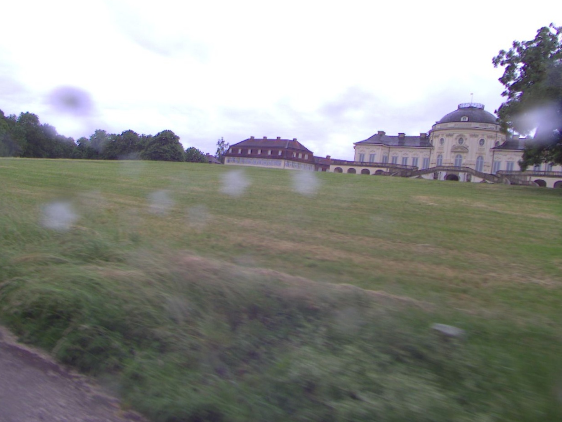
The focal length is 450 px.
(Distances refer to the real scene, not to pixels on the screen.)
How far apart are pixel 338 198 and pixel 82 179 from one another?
1381cm

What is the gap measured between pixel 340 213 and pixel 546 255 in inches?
235

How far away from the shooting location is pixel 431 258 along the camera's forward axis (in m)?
8.91

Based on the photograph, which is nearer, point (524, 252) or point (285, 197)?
point (524, 252)

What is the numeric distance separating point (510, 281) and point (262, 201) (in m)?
10.6

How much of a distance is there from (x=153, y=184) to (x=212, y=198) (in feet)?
22.2

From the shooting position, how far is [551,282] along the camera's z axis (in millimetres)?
7955

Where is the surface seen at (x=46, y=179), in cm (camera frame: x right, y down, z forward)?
(-1151, -146, 2145)

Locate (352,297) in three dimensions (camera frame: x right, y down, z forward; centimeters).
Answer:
(81, 95, 513)

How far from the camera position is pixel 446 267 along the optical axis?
27.6ft

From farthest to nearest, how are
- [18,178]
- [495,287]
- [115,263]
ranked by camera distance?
[18,178]
[495,287]
[115,263]

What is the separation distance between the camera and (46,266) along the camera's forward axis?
5.54 metres

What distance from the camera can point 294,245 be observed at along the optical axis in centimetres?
936

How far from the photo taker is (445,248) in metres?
10.2

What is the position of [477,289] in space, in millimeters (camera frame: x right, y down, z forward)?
(2923, 1127, 6821)

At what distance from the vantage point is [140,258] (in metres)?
5.68

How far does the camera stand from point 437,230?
41.3ft

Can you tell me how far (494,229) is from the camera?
13669 millimetres

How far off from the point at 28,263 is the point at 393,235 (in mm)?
8274

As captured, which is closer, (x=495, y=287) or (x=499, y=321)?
(x=499, y=321)

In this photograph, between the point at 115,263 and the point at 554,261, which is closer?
the point at 115,263

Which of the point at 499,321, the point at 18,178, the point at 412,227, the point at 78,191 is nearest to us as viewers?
the point at 499,321

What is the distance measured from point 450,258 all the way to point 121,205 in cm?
1009
